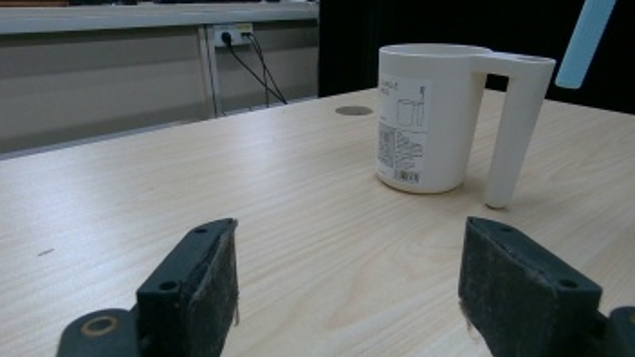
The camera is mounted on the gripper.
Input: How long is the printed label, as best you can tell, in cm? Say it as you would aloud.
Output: Seven centimetres
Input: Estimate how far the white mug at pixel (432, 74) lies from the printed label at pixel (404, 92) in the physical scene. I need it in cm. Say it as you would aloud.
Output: Two centimetres
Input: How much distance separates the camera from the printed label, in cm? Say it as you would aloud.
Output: Twenty-six centimetres
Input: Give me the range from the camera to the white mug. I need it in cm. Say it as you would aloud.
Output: Twenty-five centimetres
